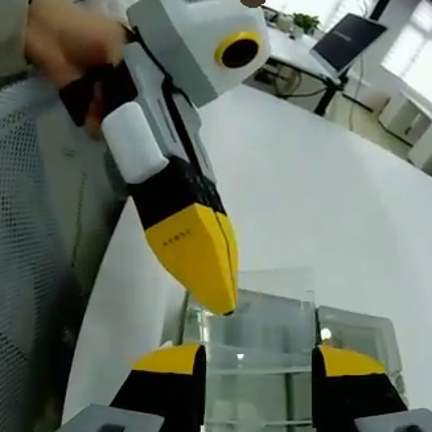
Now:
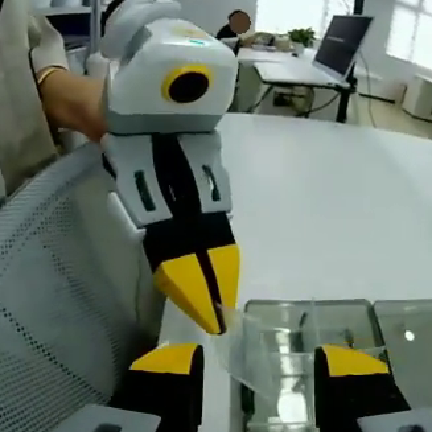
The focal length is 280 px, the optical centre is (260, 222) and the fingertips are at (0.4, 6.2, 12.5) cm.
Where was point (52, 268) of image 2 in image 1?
out of view
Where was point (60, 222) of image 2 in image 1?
[11, 149]
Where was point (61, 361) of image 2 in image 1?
out of view
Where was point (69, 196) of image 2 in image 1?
[28, 121]
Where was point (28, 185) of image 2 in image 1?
out of view
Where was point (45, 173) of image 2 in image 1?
[10, 89]
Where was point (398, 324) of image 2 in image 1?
[336, 332]
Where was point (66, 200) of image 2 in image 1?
[24, 125]
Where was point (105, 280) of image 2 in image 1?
[45, 224]
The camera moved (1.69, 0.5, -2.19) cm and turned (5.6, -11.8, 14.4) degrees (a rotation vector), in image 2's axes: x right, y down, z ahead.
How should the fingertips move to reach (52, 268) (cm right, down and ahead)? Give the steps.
Same point in image 1: out of view, so can't triangulate
Depth ≈ 18.8 cm
Right of the camera ≈ -17.7 cm
Down from the camera ≈ 3.9 cm
Offset = (right, down, depth) - fingertips = (-17.7, 3.9, 18.8) - (0.4, 6.2, 12.5) = (-18.1, -2.3, 6.3) cm
Is that point where the fingertips would close? no
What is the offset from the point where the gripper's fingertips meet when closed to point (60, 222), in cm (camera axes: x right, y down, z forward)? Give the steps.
Same point in image 1: (11, 149)
Lens distortion: too large to triangulate
Depth ≈ 20.2 cm
Right of the camera ≈ -17.7 cm
Down from the camera ≈ 0.0 cm
Offset = (right, down, depth) - fingertips = (-17.7, 0.0, 20.2) - (0.4, 6.2, 12.5) = (-18.1, -6.2, 7.7) cm
Is that point where the fingertips would close? no
